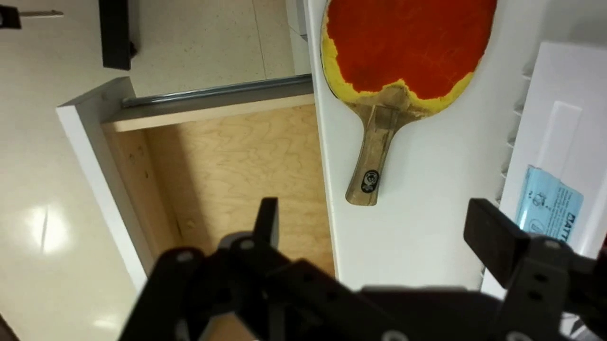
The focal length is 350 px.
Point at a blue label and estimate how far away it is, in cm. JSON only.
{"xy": [547, 201], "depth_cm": 28.0}
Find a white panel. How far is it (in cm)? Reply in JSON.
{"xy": [564, 123], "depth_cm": 26.1}
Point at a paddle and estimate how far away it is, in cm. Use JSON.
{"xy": [393, 89], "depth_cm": 30.9}
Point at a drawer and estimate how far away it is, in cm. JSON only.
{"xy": [247, 156], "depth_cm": 51.4}
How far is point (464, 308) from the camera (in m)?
0.09
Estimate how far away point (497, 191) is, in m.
0.39
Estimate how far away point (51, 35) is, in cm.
99.1
